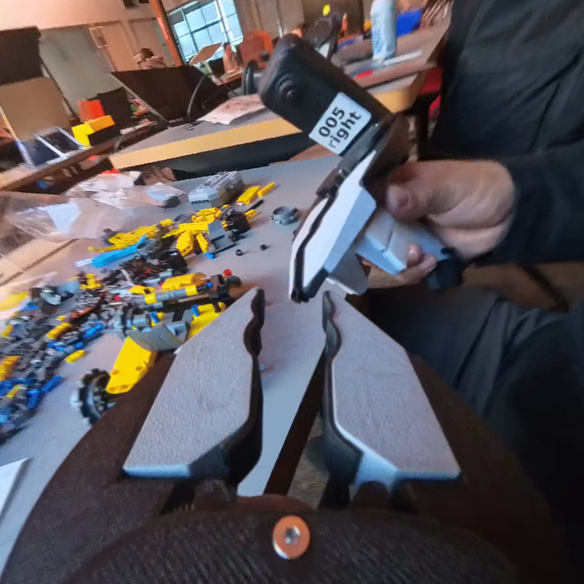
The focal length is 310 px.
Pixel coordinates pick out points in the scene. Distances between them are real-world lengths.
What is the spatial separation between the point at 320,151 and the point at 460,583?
0.726 m

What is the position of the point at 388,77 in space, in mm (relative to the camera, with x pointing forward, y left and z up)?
(601, -176, 384)

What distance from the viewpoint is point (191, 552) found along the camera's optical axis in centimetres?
4.4

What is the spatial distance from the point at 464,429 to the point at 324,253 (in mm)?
104

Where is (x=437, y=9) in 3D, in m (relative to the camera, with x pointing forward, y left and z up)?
(2.509, -1.088, 2.079)

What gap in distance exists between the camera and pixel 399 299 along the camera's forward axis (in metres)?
0.372

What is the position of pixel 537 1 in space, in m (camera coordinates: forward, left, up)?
(0.761, -0.557, 0.650)

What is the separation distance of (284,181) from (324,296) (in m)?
0.489

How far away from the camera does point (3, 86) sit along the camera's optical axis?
1.568 metres

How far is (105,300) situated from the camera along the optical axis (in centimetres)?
37.1

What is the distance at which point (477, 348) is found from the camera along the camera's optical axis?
0.954ft

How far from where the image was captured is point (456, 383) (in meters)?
0.274

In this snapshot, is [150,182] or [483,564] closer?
[483,564]

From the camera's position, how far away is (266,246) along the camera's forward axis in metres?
0.380

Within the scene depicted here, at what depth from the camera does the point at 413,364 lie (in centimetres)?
8.8

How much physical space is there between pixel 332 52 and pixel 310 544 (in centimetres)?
92.5

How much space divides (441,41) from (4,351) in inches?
49.18

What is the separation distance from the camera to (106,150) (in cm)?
192.8

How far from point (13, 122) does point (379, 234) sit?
7.220ft

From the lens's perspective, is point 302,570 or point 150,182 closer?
point 302,570

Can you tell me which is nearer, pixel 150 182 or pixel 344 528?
pixel 344 528
